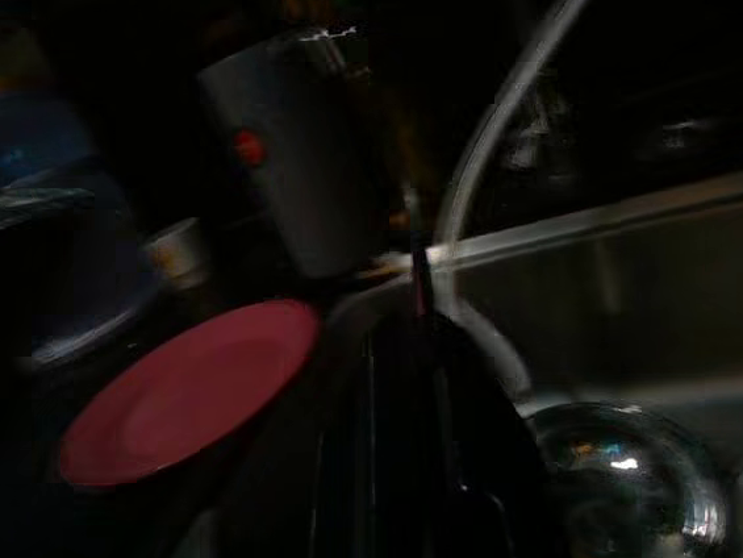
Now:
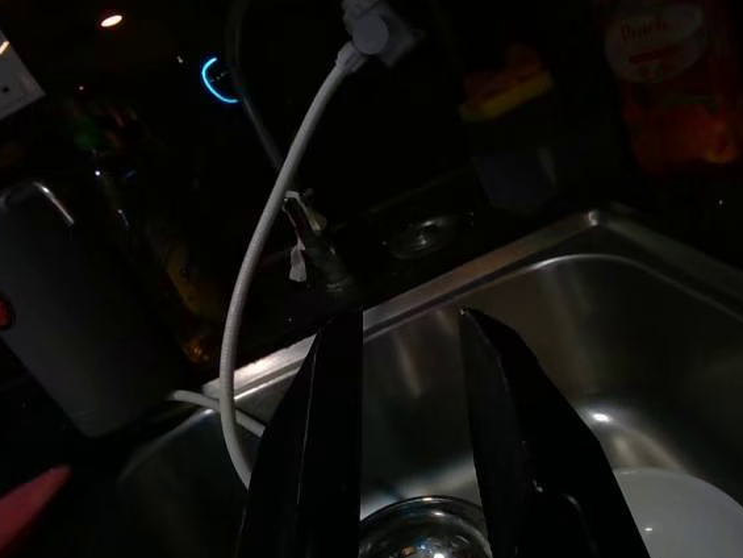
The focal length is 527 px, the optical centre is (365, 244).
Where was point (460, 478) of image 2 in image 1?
[663, 399]
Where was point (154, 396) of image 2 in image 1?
[363, 254]
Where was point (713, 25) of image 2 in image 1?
out of view
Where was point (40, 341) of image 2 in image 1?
[284, 184]
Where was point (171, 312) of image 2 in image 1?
[394, 178]
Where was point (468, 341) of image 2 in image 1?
on the gripper
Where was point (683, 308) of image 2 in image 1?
out of view
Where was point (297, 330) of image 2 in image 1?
[511, 217]
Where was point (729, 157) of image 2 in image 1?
out of view
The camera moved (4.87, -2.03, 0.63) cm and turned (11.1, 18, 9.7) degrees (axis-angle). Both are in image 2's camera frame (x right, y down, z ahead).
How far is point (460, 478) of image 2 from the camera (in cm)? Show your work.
Same point in image 1: (663, 399)
Lens distortion: small
Corrected for the turn = (663, 399) rotated by (-11.1, -18, -9.7) degrees = (512, 453)
Parallax in x = 512 - 460 = 52 px
Pixels from centre = 512 - 365 = 147 px
Depth = (focal length × move right - pixels from centre × move ahead) / parallax = (527 × 4.87 - 147 × 0.63) / 52 = (2566.49 - 92.61) / 52 = 2473.88 / 52 = 47.6 cm
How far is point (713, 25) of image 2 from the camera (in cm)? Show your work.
Same point in image 1: out of view, so can't triangulate
Depth by eye ≈ 37.3 cm
